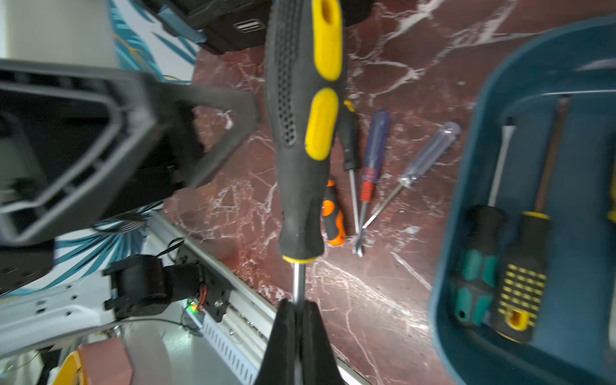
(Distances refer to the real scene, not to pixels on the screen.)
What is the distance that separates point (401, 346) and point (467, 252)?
0.122 m

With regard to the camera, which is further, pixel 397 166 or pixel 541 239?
pixel 397 166

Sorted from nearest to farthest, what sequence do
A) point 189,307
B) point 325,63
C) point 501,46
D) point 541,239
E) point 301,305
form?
point 325,63 < point 301,305 < point 541,239 < point 501,46 < point 189,307

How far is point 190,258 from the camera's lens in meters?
0.470

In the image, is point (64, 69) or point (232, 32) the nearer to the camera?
point (64, 69)

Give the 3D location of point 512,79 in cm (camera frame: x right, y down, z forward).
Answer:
(16.5, -8.0, 16.9)

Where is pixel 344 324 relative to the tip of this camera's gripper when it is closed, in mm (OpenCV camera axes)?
(52, 107, 175)

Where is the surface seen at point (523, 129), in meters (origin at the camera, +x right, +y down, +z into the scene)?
(0.197, -0.049, 0.192)

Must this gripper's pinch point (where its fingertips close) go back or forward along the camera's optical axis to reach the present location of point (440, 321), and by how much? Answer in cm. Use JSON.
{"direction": "forward", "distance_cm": 7.7}

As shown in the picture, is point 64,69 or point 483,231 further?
point 483,231

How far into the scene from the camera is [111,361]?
0.560m

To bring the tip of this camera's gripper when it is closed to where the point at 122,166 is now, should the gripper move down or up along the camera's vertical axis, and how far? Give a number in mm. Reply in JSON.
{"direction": "up", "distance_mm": 58}

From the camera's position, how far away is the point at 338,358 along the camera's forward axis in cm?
27.3

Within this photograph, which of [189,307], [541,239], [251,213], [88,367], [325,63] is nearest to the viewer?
[325,63]

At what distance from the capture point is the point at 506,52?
0.209 metres

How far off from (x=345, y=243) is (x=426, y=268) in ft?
0.305

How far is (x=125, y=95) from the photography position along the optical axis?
6.9cm

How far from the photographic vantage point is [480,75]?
0.717 ft

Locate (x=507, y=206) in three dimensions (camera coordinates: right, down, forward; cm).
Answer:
(18.3, 1.5, 19.3)

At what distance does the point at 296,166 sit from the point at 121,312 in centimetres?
40.1

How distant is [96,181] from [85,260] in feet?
2.269

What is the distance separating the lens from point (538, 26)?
0.651 feet

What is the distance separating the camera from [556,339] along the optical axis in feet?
0.556

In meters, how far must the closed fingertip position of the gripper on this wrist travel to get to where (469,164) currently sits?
0.157

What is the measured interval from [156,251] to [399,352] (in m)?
0.605

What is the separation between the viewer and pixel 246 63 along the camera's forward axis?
44.6 cm

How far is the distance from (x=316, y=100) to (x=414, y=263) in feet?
0.756
